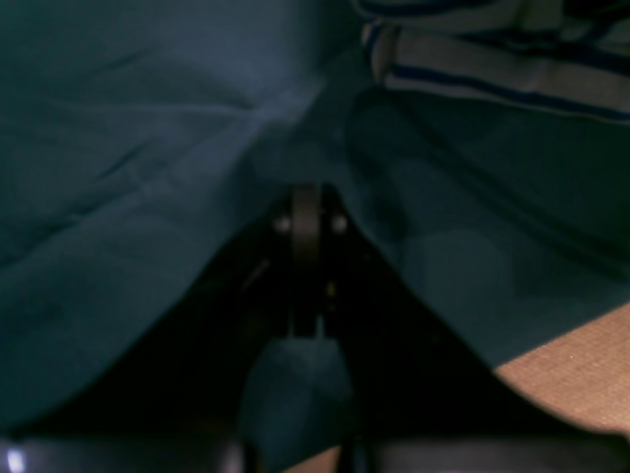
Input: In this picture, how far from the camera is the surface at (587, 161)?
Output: About 0.168 meters.
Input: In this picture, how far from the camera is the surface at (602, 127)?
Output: About 0.167 meters.
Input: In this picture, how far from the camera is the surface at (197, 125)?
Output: About 0.190 meters.
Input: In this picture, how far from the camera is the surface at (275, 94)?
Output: About 0.185 meters.
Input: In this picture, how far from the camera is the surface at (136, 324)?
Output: About 0.196 meters.
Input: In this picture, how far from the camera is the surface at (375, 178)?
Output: About 0.180 meters.
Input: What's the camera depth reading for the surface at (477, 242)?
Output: The depth is 0.175 meters.
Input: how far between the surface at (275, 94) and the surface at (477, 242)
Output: 0.125 meters or so.
